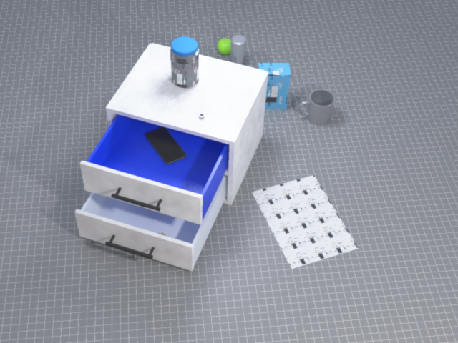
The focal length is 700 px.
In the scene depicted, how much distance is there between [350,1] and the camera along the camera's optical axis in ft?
9.234

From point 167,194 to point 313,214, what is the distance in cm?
49.5

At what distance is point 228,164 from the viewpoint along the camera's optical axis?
196.4cm

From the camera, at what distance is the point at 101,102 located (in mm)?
2376

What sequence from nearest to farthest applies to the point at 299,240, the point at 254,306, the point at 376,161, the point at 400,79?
the point at 254,306 < the point at 299,240 < the point at 376,161 < the point at 400,79

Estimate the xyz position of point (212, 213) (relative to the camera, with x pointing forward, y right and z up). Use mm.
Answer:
(1970, -47, -118)

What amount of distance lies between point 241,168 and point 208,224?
0.224 m

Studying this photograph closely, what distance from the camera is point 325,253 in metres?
1.985

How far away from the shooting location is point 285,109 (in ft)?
7.799

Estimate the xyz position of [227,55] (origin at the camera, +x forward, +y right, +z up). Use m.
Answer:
(2.564, -0.007, 0.427)

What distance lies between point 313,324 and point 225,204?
0.465m

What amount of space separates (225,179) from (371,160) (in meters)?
0.517

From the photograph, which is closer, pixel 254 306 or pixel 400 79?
pixel 254 306

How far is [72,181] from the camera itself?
213.5 cm

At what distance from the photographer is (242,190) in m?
2.133

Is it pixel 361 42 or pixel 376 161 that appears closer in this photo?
pixel 376 161

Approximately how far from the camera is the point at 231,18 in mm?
2717
